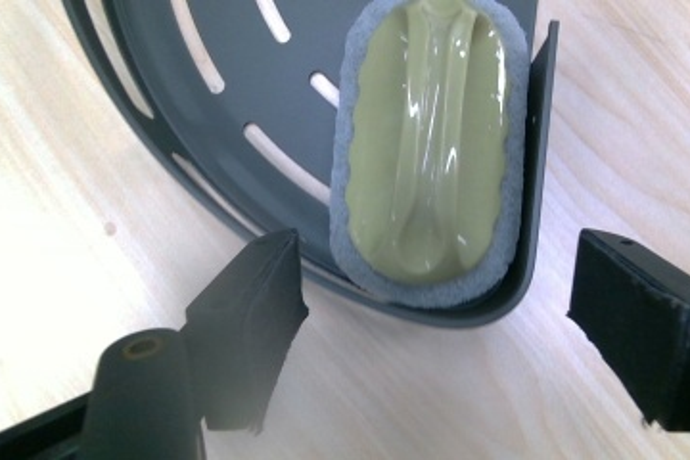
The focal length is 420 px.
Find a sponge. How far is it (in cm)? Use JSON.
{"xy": [432, 87], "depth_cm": 15.0}
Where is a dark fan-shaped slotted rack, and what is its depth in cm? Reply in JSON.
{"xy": [190, 131], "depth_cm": 20.1}
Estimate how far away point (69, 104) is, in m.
0.205
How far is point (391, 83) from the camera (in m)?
0.157
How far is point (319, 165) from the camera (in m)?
0.200
